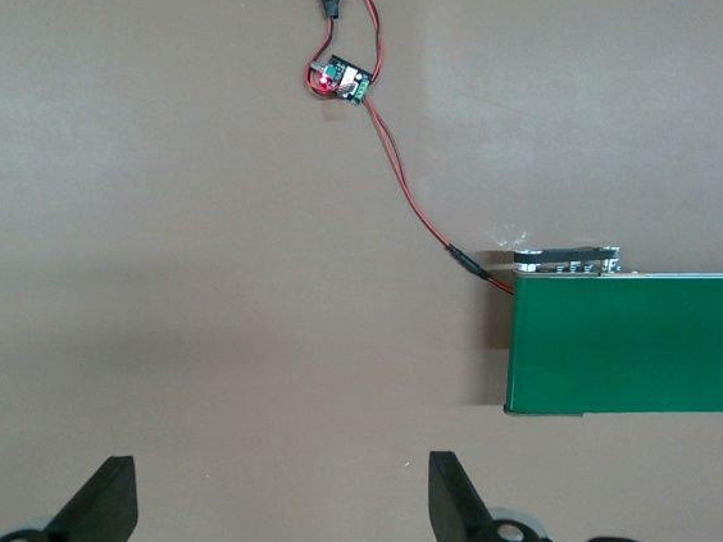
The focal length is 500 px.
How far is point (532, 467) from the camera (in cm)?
61.8
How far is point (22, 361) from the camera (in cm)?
59.7
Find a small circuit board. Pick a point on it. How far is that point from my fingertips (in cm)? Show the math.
Where the fingertips would meet: pixel (285, 464), depth ≈ 16.4 cm
Small circuit board: pixel (348, 80), depth ≈ 52.6 cm
Ahead = object depth - fingertip depth = 52.6 - 16.4 = 36.2 cm
Right of the fingertips ≈ 4.3 cm
Down from the fingertips ≈ -27.2 cm
Straight-line distance = √(ahead² + right² + down²) = √(36.2² + 4.3² + (-27.2)²) = 45.5 cm
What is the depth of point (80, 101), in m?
0.541
